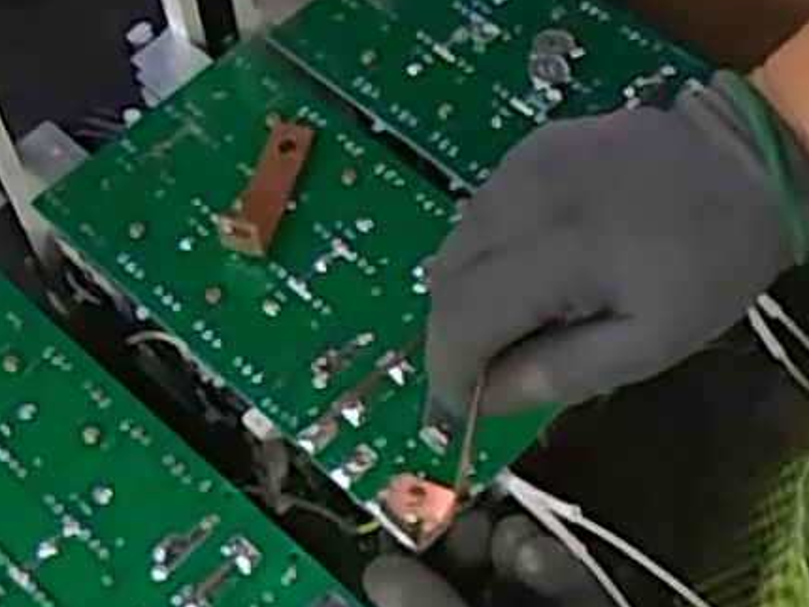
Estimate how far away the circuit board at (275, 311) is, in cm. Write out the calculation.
Edge pixels: (91, 154), (456, 471)
Real span ≈ 20.0 cm
Apparent span = sqrt((456 - 91)^2 + (471 - 154)^2) = 483 px
Focal length ≈ 1260 px
Depth = focal length * real span / apparent span = 1260 * 20.0 / 483 = 52.2 cm
